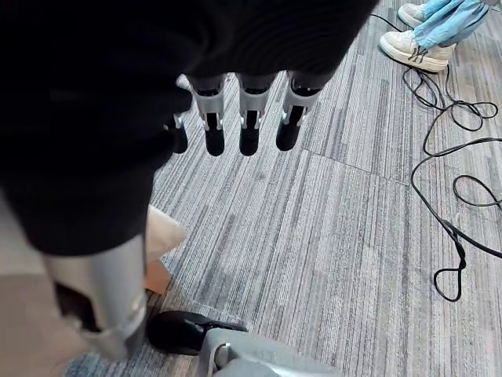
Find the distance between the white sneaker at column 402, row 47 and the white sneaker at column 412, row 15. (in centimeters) 0.6
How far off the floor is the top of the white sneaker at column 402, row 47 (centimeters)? 54.7
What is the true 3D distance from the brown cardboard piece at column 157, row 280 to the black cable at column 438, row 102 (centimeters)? 63.7
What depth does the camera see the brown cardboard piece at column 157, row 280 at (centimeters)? 58.9
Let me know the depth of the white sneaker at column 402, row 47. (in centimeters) 5.0
